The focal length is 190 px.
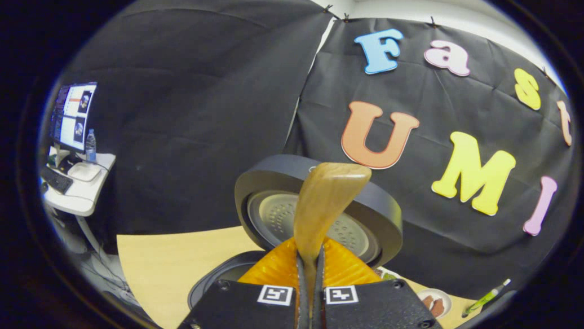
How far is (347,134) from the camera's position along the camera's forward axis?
72.1 centimetres

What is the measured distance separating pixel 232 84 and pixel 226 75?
72 millimetres

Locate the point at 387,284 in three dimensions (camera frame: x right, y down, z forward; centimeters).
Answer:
(4.3, 6.5, 5.7)

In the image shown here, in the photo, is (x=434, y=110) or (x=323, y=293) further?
(x=434, y=110)

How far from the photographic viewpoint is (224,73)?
31.70 inches

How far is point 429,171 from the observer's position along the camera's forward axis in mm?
555

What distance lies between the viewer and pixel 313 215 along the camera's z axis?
9.2cm

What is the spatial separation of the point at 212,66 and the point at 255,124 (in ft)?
1.477

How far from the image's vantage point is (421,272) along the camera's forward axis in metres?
0.491

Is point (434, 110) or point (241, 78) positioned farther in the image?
point (241, 78)

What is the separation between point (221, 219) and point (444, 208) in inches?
48.84

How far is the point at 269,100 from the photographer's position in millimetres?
841

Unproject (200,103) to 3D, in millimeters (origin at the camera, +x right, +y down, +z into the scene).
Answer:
(-484, -359, 811)

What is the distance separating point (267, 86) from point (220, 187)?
691 mm

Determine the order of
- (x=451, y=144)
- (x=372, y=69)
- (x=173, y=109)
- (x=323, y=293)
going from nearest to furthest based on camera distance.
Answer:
(x=323, y=293) < (x=451, y=144) < (x=372, y=69) < (x=173, y=109)

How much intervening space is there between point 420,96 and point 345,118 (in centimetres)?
36.5

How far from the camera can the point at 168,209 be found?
2.862ft

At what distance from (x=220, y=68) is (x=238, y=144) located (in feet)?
1.614

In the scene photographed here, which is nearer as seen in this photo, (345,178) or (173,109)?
(345,178)

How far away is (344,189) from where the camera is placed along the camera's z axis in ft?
0.275

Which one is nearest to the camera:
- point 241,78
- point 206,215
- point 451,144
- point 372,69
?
point 451,144

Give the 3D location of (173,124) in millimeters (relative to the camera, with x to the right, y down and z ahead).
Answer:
(-624, -232, 776)

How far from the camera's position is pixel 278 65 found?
806 mm
